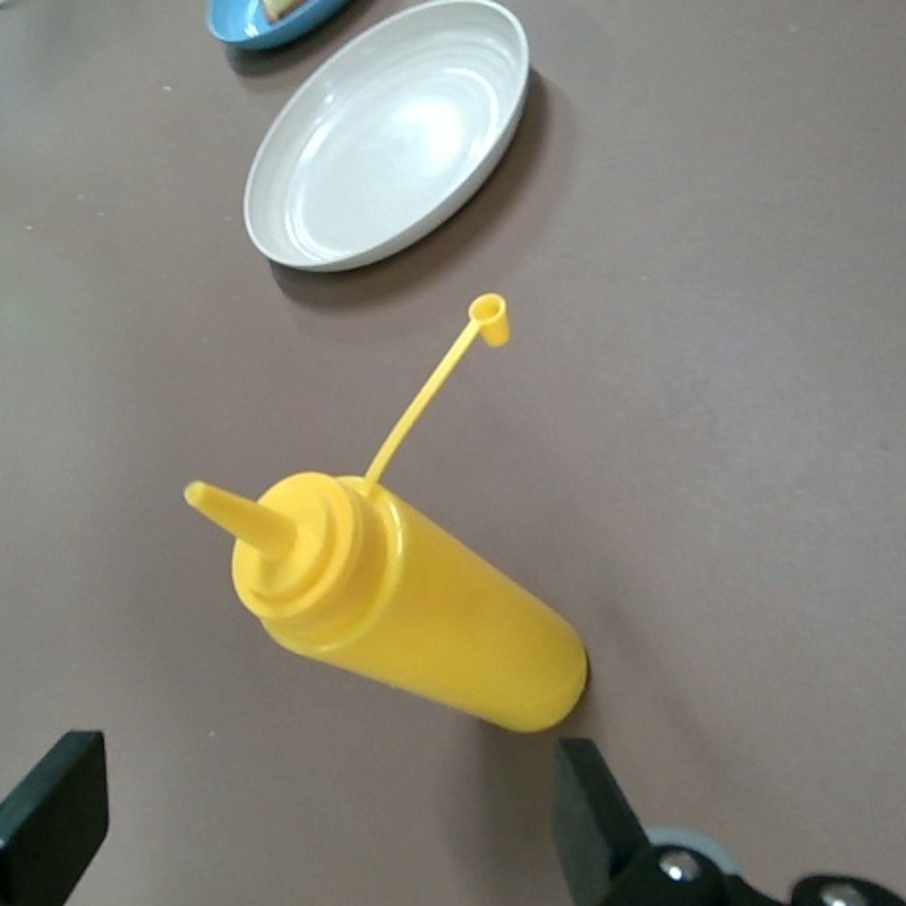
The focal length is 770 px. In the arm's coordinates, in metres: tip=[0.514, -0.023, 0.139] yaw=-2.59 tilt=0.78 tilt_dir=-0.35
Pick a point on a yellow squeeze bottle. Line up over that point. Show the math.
Yellow squeeze bottle: at (345, 572)
Spot straight below the gripper: (560, 791)
Gap right in the picture ≈ 0.008 m, after correcting for the viewing angle (in raw pixels, the point is left of the landing spot)
Gap up in the picture ≈ 0.037 m
Picture right, in the arm's axes = (cos(yaw), sin(yaw)) = (cos(-2.59), sin(-2.59)) = (-0.852, -0.524)
Picture up, in the arm's axes = (-sin(yaw), cos(yaw)) = (0.524, -0.852)
Move = gap right · picture right + gap up · picture up = 0.008 · (-0.852, -0.524) + 0.037 · (0.524, -0.852) = (0.013, -0.036) m
Target = tip + move = (0.514, -0.023) + (0.013, -0.036) = (0.527, -0.059) m
Length of the move = √(0.013² + (-0.036)²) = 0.038 m
Lined up to begin with (within 0.02 m)? 0.038 ≥ 0.02, so no
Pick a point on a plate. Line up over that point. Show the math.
Plate: at (396, 129)
Spot straight below the gripper: (560, 791)
Gap right in the picture ≈ -0.058 m
Gap up in the picture ≈ 0.388 m
Picture right, in the arm's axes = (cos(yaw), sin(yaw)) = (cos(-2.59), sin(-2.59)) = (-0.852, -0.524)
Picture up, in the arm's axes = (-sin(yaw), cos(yaw)) = (0.524, -0.852)
Move = gap right · picture right + gap up · picture up = -0.058 · (-0.852, -0.524) + 0.388 · (0.524, -0.852) = (0.253, -0.300) m
Target = tip + move = (0.514, -0.023) + (0.253, -0.300) = (0.767, -0.323) m
Length of the move = √(0.253² + (-0.300)²) = 0.392 m
Lined up to begin with (within 0.02 m)? 0.392 ≥ 0.02, so no
